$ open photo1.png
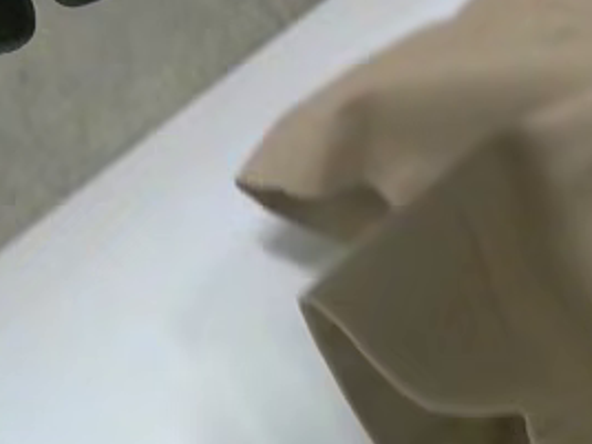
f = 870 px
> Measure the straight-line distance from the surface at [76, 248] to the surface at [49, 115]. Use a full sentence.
Between the surface at [76, 248] and the surface at [49, 115], the distance is 14.1 cm.
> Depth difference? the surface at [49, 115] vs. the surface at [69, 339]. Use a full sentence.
The range offset of the surface at [49, 115] beyond the surface at [69, 339] is 20.1 cm.
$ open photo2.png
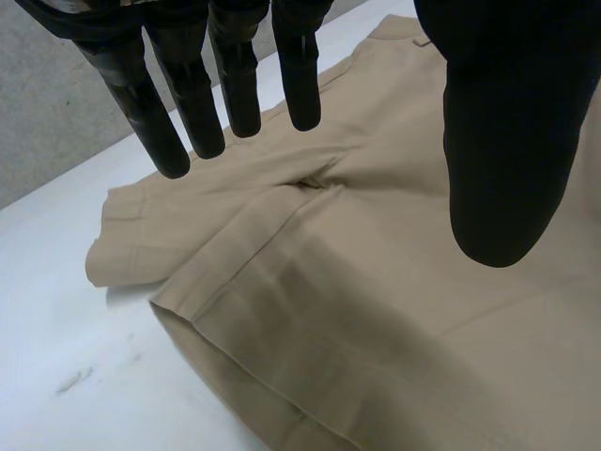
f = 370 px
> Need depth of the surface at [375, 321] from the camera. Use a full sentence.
Along the camera's viewing axis, the surface at [375, 321] is 21.1 cm out.
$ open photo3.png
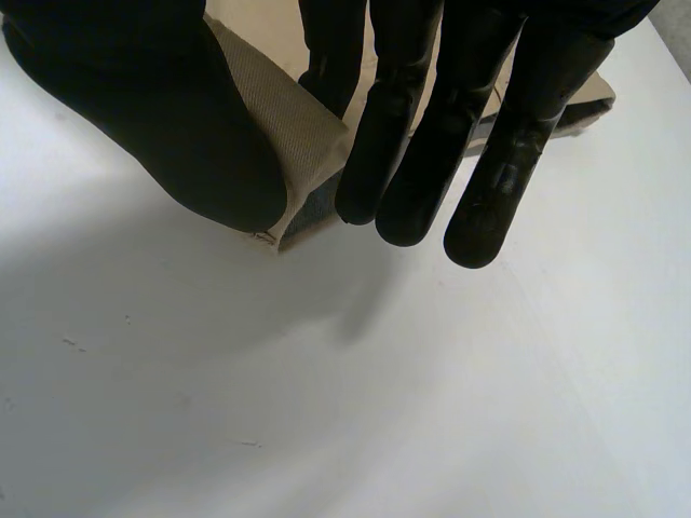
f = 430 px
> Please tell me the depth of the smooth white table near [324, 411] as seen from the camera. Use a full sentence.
From where the picture was taken, the smooth white table near [324, 411] is about 16.3 cm away.
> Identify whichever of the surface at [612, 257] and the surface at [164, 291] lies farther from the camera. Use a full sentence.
Between the surface at [612, 257] and the surface at [164, 291], the greater distance from the camera belongs to the surface at [612, 257].
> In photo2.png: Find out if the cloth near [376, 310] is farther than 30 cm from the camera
No
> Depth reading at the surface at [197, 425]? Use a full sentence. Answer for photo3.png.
The camera is separated from the surface at [197, 425] by 14.4 cm.
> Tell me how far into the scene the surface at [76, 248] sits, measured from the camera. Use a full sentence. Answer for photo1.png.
The z-distance from the camera to the surface at [76, 248] is 62.3 cm.
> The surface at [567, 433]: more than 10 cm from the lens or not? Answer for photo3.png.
Yes
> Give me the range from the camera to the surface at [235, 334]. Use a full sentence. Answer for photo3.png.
The surface at [235, 334] lies at roughly 15.7 cm from the camera.
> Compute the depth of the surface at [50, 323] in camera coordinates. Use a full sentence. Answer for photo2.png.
The z-distance from the camera to the surface at [50, 323] is 32.1 cm.
